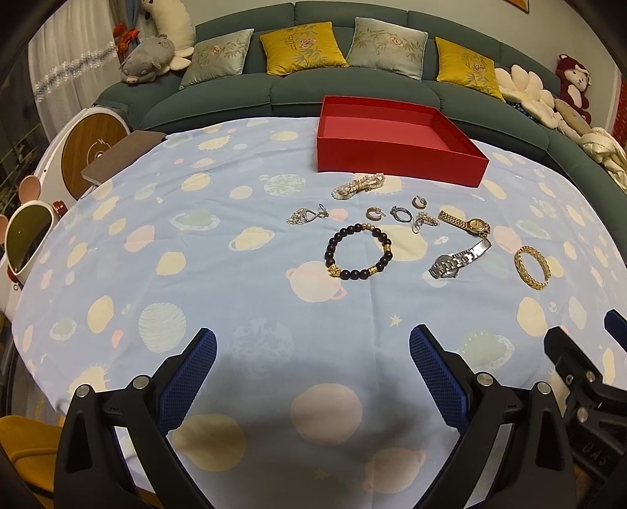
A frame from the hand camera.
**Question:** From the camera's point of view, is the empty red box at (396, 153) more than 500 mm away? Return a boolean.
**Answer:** False

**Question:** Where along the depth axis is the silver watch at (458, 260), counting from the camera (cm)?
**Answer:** 20.1

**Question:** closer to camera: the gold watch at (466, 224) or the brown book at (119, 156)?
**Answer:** gold watch

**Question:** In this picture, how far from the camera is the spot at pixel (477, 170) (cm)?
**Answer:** 26.3

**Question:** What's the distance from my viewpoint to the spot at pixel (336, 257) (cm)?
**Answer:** 21.5

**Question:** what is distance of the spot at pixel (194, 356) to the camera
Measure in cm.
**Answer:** 8.8

